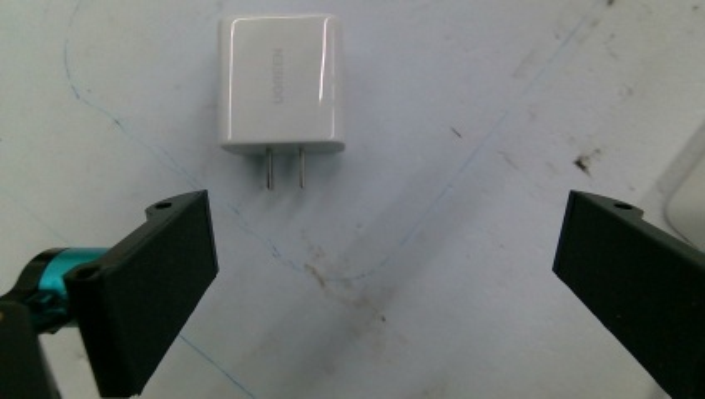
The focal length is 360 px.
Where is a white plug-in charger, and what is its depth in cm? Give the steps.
Location: (280, 49)
Edge pixels: (220, 102), (340, 102)
Size in the image = 340 - 220 = 120 px
Physical size ≈ 4.3 cm
Distance = focal length × physical size / size in the image = 360 × 4.3 / 120 = 12.9 cm
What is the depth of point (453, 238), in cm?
15.8
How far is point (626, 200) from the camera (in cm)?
16.0
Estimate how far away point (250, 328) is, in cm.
15.4
